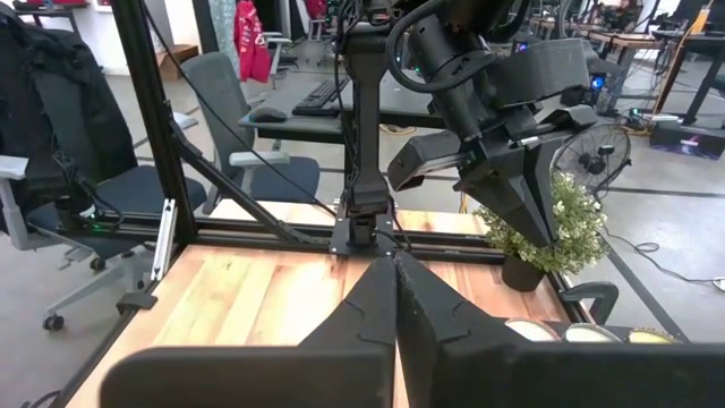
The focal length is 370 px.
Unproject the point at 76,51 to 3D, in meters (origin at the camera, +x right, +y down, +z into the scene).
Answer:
(-1.119, -0.613, 1.440)

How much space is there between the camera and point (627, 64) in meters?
4.285

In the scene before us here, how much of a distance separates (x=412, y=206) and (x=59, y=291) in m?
1.990

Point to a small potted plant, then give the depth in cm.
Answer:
(579, 229), 54.5 cm

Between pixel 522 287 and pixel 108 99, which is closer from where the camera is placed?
pixel 522 287

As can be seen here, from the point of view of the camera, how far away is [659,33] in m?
3.904

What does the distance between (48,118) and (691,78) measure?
18.463 ft

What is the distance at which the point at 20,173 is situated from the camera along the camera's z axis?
1.108 meters

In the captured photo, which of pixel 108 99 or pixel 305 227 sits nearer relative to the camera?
pixel 305 227

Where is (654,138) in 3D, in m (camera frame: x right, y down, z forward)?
(2.914, -0.665, 3.585)

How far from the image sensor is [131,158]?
168.0cm

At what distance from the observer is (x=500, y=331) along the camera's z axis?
0.203ft

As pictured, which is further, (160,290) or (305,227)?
(305,227)

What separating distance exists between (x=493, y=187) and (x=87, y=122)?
1.762m

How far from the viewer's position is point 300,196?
1599 mm

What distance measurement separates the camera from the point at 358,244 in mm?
736

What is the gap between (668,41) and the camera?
3.844 meters

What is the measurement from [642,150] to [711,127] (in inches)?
27.10
